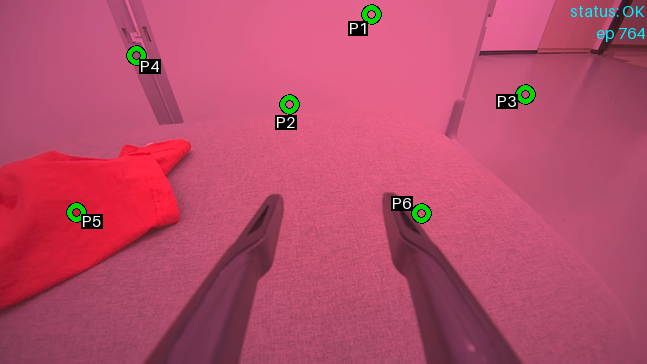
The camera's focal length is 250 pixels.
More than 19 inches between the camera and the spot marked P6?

No

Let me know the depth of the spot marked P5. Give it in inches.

8.1 inches

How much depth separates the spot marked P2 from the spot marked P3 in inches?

54.4 inches

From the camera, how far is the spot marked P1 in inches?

27.5 inches

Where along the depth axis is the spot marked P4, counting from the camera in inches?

25.4 inches

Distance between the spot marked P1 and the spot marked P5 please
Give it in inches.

30.9 inches

